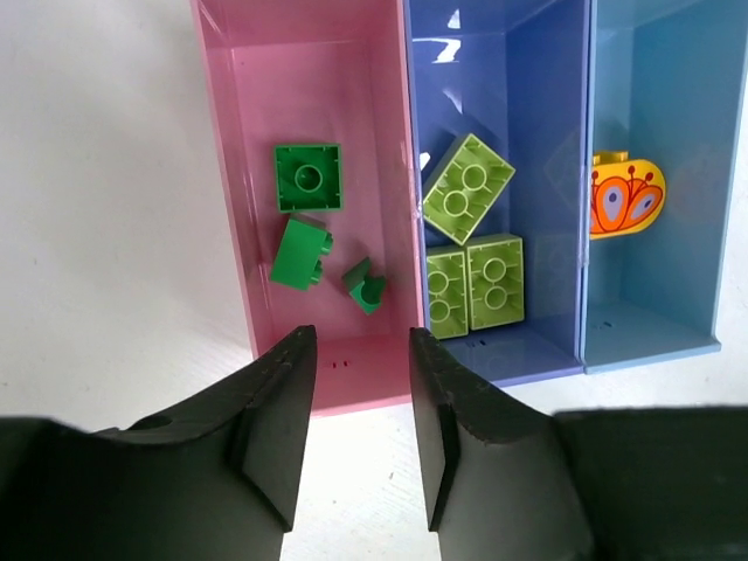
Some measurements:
If you convert top-origin pixel y to y-up coordinates using y' = height - y, which has the larger y', the small dark green lego at pixel <297, 268> or the green brick at pixel <471, 175>?
Answer:
the green brick
If some code reports x(the small dark green lego at pixel <297, 268>) > x(the green brick at pixel <471, 175>) for this photo, which way across the image, left or right, does its x-axis run?
Answer:
left
If the robot must leave behind whichever item appears nearer the top of the photo, which of the green brick at pixel <471, 175> or the small dark green lego at pixel <297, 268> does it take?
Answer:
the small dark green lego
Consider two statements: the green brick at pixel <471, 175> is to the right of the small dark green lego at pixel <297, 268>, and the green brick at pixel <471, 175> is to the left of the small dark green lego at pixel <297, 268>. Which statement fails, the first claim or the second claim?
Answer:
the second claim
